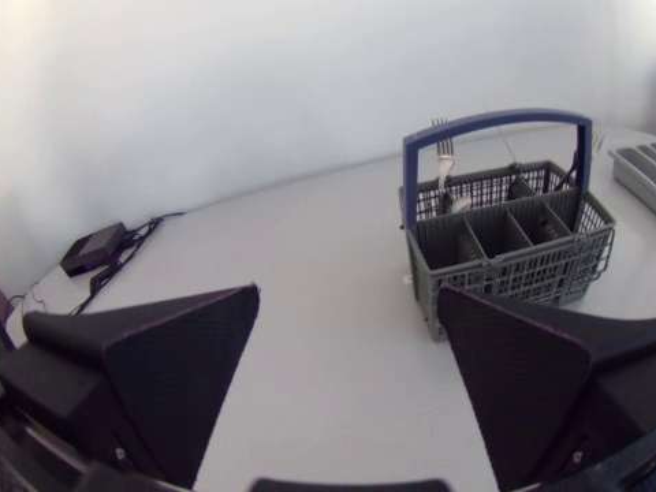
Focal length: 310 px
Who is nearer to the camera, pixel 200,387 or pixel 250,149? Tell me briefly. The closer one is pixel 200,387.
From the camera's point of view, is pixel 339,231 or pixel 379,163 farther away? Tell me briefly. That would be pixel 379,163.
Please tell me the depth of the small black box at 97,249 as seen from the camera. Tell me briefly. Its depth is about 638 mm.
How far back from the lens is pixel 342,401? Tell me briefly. Looks like 300 mm.
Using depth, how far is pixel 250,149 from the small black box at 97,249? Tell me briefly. Best guess: 480 mm.
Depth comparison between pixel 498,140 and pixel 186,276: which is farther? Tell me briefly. The more distant is pixel 498,140.
